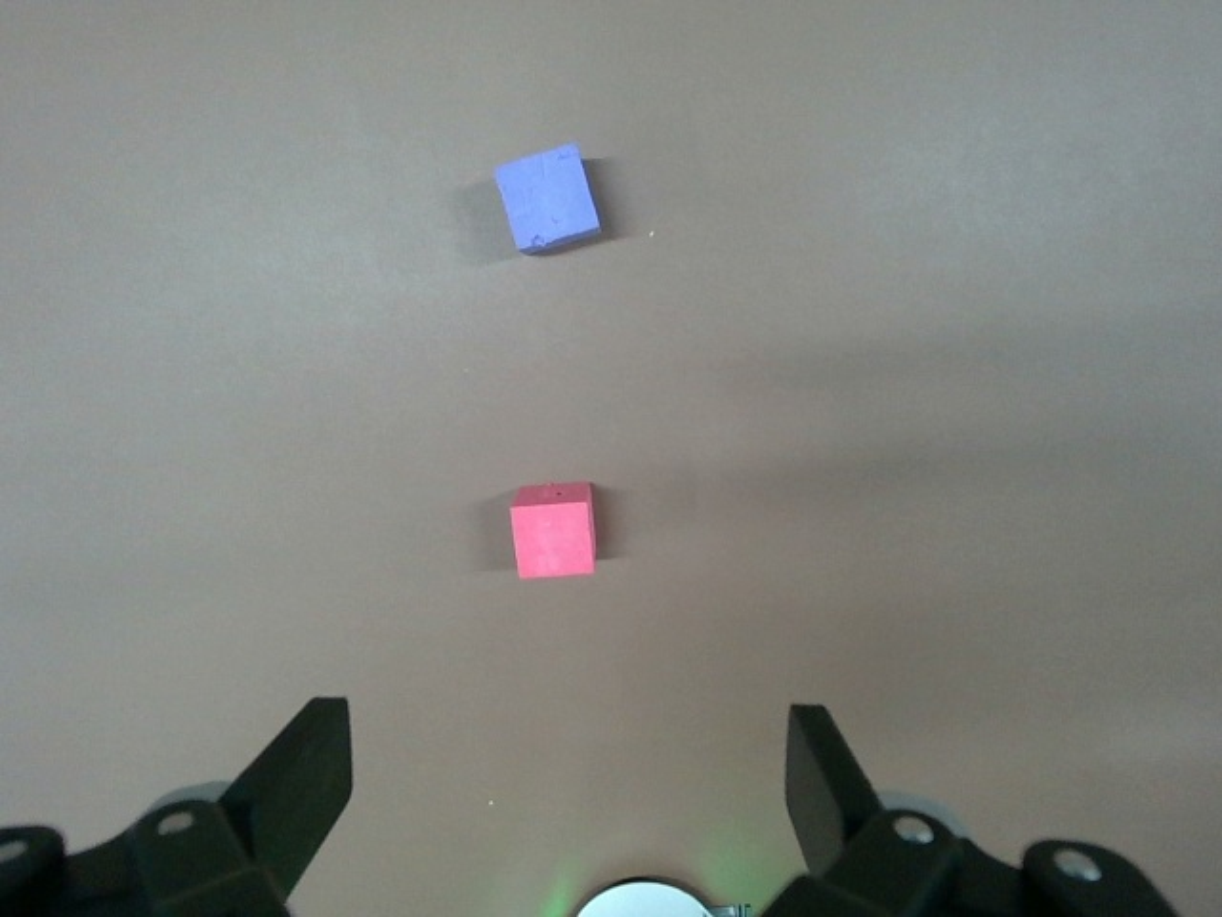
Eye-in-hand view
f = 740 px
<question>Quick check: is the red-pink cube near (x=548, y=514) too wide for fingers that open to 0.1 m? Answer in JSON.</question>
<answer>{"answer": false}</answer>
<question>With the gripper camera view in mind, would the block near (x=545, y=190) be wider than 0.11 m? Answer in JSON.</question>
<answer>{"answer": false}</answer>
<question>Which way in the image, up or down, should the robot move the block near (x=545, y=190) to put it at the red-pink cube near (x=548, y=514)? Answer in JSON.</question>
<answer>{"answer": "down"}</answer>
